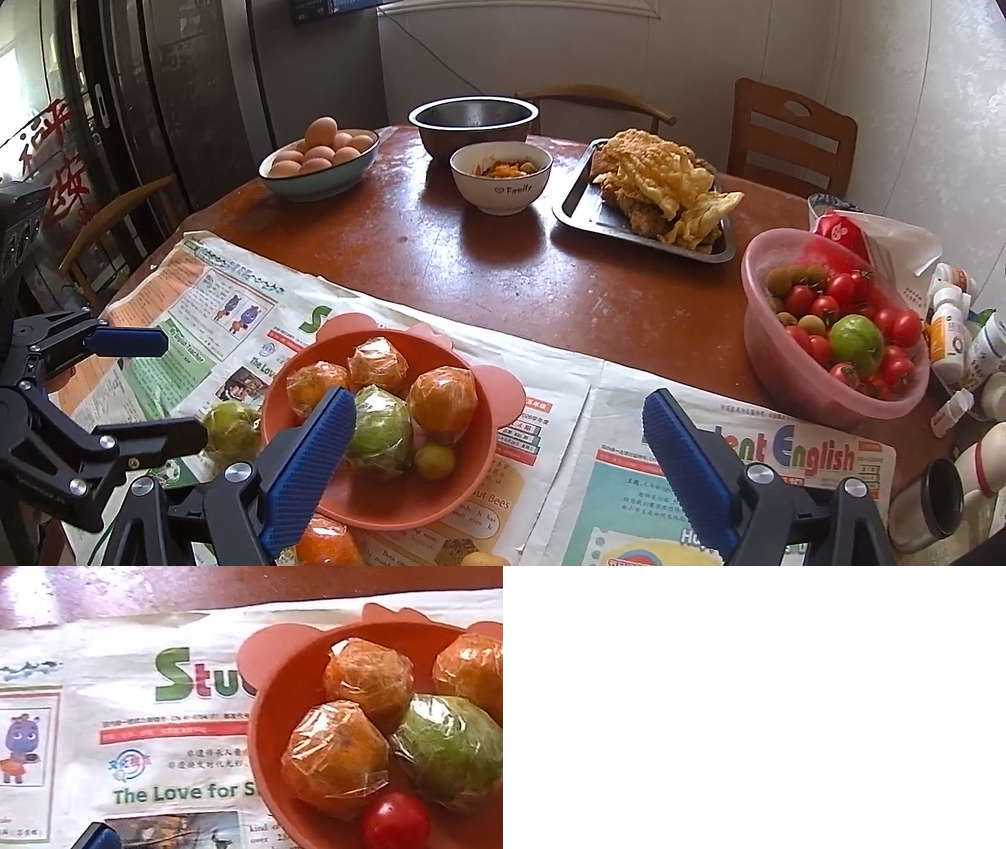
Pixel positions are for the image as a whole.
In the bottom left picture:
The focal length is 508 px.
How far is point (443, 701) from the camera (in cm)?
21.1
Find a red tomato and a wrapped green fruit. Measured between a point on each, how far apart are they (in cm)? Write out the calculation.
Red tomato: pixel (395, 827), depth ≈ 18.9 cm
Wrapped green fruit: pixel (453, 753), depth ≈ 19.7 cm
Gap in the image plane ≈ 3.6 cm
Depth gap = 19.7 − 18.9 = 0.8 cm
Total distance = √(gap in the image plane² + depth gap²) = √(3.6² + 0.8²) = 3.7 cm
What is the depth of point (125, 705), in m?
0.227
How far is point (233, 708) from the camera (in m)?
0.236
